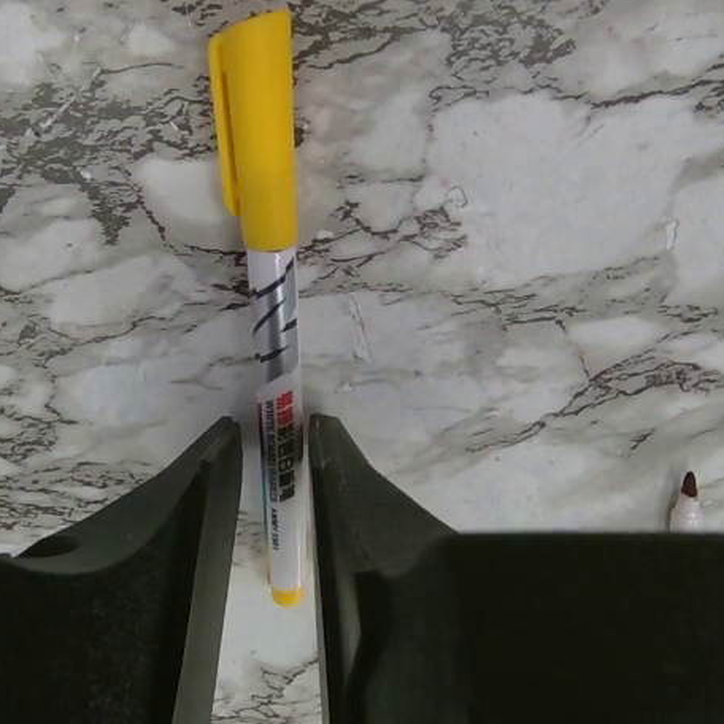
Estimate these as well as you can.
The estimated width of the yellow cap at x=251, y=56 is 1.4 cm.
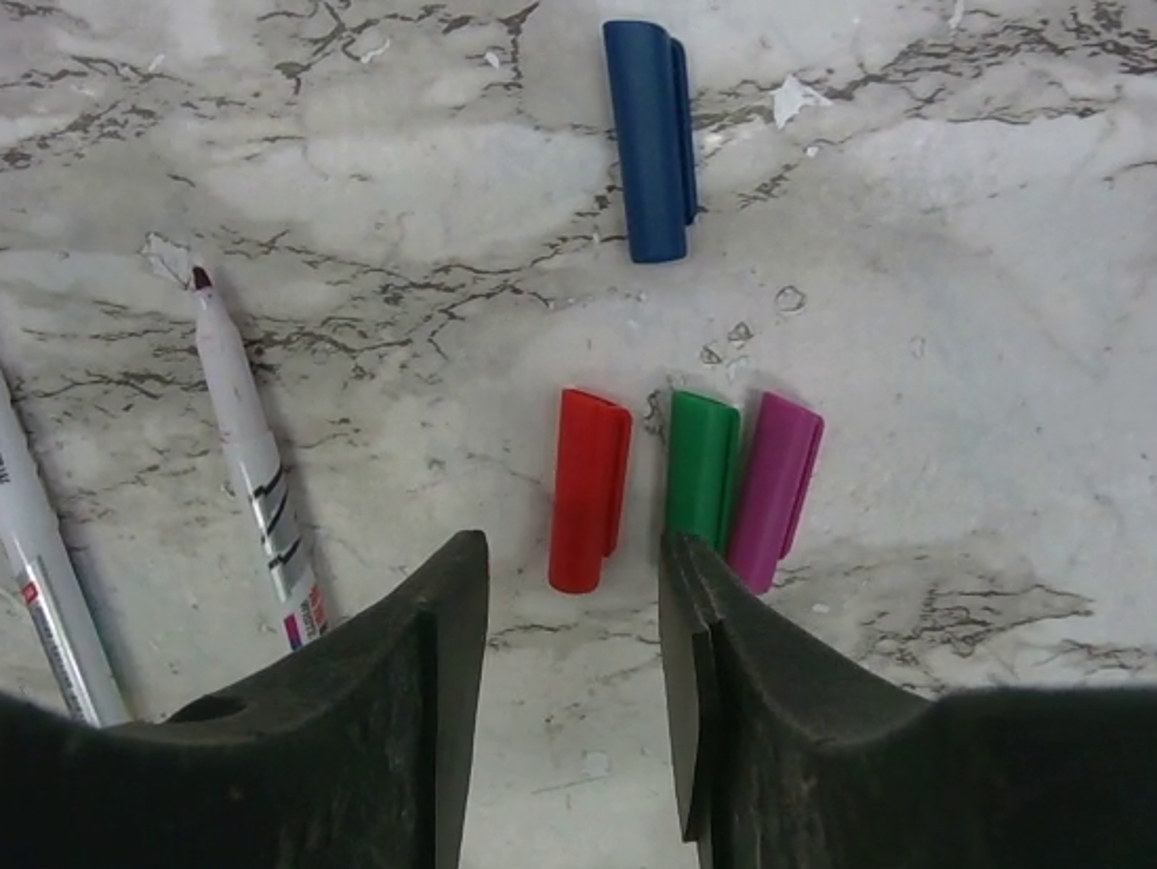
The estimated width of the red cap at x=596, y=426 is 1.4 cm.
